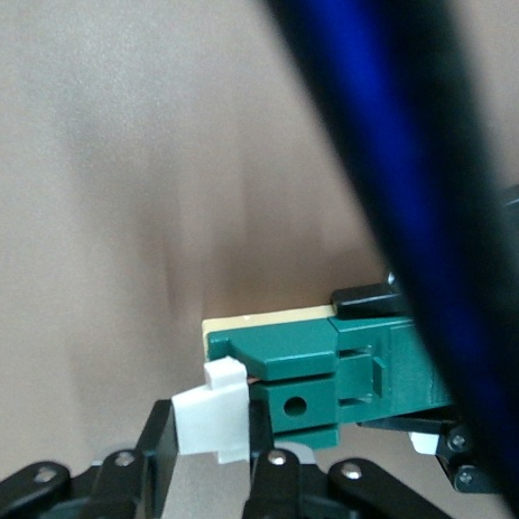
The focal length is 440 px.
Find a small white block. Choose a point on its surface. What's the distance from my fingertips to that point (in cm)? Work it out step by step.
Where the fingertips would meet: pixel (210, 428), depth ~ 16.4 cm
Small white block: pixel (212, 420), depth ~ 15.4 cm
Forward = object depth - fingertip depth = 15.4 - 16.4 = -1.0 cm
Right of the fingertips ~ 0.1 cm
Down from the fingertips ~ -0.6 cm
Distance = sqrt(forward**2 + right**2 + down**2) = sqrt((-1.0)**2 + 0.1**2 + (-0.6)**2) = 1.2 cm
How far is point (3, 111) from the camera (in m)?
0.166
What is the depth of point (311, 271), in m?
0.195
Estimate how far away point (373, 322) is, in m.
0.175
